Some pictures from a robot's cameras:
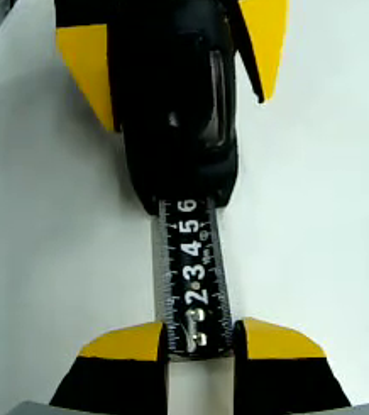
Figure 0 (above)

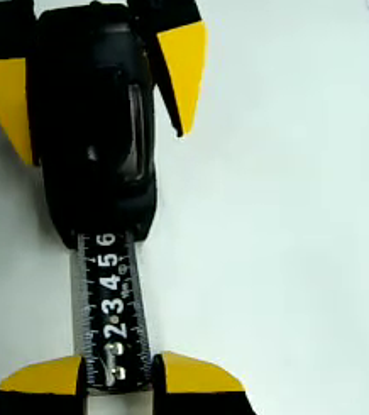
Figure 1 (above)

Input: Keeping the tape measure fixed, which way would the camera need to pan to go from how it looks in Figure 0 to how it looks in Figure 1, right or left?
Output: right
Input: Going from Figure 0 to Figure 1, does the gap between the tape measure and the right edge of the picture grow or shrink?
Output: grow
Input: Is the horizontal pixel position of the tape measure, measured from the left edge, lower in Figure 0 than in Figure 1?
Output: no
